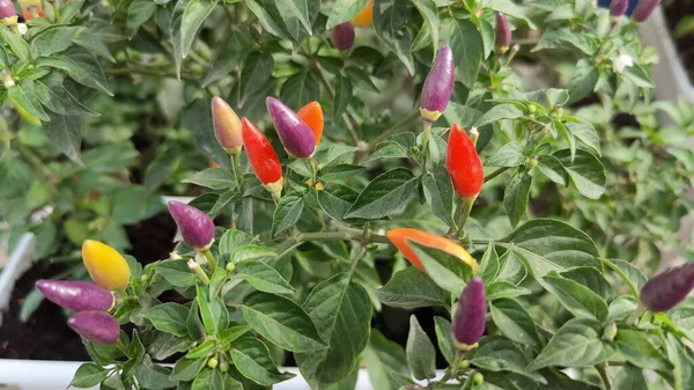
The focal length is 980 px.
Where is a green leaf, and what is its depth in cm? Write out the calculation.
Position in the image: (575, 346)
Edges: (528, 366), (600, 337)
Size in the image = √((600 - 528)² + (366 - 337)²) = 78 px
Actual size ≈ 2.4 cm
Depth = focal length × actual size / size in the image = 980 × 2.4 / 78 = 30.2 cm
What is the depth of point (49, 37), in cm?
38.7
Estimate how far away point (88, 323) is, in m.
0.312
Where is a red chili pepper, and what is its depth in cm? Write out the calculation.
Position in the image: (261, 157)
Edges: (243, 118), (278, 195)
Size in the image = √((278 - 243)² + (195 - 118)²) = 85 px
Actual size ≈ 2.9 cm
Depth = focal length × actual size / size in the image = 980 × 2.9 / 85 = 33.4 cm
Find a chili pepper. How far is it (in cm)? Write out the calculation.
Position in the image: (429, 242)
Edges: (386, 235), (474, 259)
Size in the image = √((474 - 386)² + (259 - 235)²) = 91 px
Actual size ≈ 3.1 cm
Depth = focal length × actual size / size in the image = 980 × 3.1 / 91 = 33.4 cm
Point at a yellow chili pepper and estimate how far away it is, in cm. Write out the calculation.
Position in the image: (105, 265)
Edges: (83, 242), (125, 286)
Size in the image = √((125 - 83)² + (286 - 242)²) = 61 px
Actual size ≈ 2.1 cm
Depth = focal length × actual size / size in the image = 980 × 2.1 / 61 = 33.7 cm
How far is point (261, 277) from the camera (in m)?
0.332
